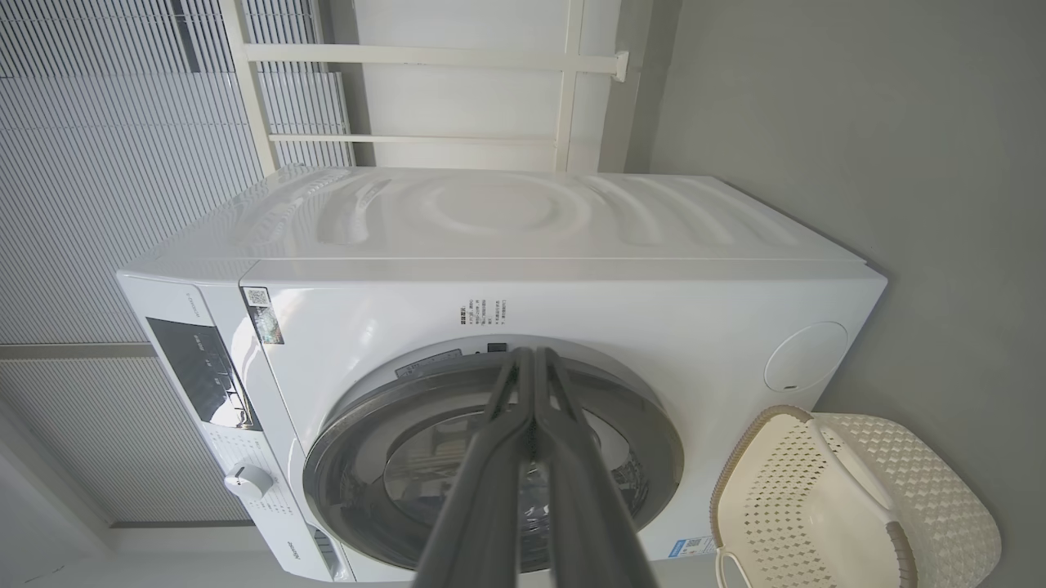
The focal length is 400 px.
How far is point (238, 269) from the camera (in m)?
0.397
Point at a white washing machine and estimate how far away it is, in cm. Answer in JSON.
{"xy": [336, 305], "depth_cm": 39.8}
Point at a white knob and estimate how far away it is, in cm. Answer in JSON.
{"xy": [248, 483], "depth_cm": 52.6}
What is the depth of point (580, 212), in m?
0.602
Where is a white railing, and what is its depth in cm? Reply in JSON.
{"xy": [568, 62], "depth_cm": 110.8}
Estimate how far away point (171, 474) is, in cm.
182.3
